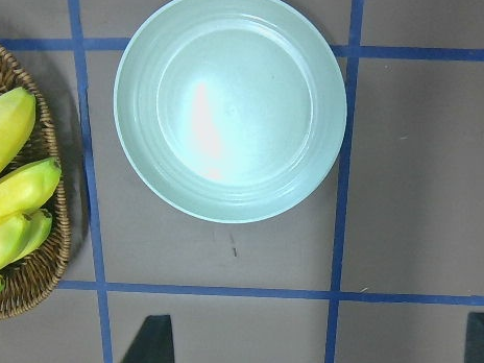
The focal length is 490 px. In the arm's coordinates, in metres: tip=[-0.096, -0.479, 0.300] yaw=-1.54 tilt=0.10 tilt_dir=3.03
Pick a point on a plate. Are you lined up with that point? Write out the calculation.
Plate: pixel (230, 102)
Spot straight below the gripper: (308, 151)
Error right in the image ≈ -0.068 m
Error up in the image ≈ 0.042 m
Image right, in the arm's axes = (cos(yaw), sin(yaw)) = (cos(-1.54), sin(-1.54)) = (0.031, -1.000)
Image up, in the arm's axes = (-sin(yaw), cos(yaw)) = (1.000, 0.031)
Move = error right · image right + error up · image up = -0.068 · (0.031, -1.000) + 0.042 · (1.000, 0.031) = (0.040, 0.069) m
New position = tip + move = (-0.096, -0.479) + (0.040, 0.069) = (-0.056, -0.410) m
Length of the move = √(0.040² + 0.069²) = 0.080 m
Lined up (within 0.02 m)? 0.080 ≥ 0.02, so no
